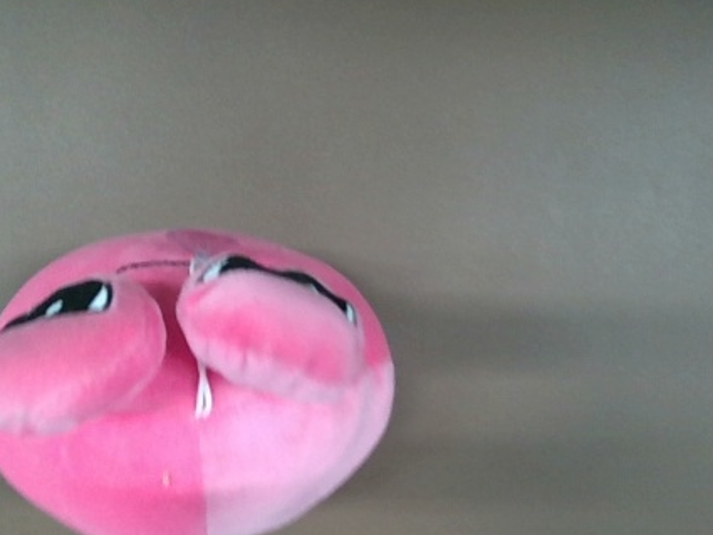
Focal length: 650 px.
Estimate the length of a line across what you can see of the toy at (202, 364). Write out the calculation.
True size ≈ 18.2 cm
Edges: (52, 515), (309, 258)
Size in pixels = √((309 - 52)² + (515 - 258)²) = 363 px
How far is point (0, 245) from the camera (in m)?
0.350
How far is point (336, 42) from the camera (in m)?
0.337
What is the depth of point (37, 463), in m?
0.254
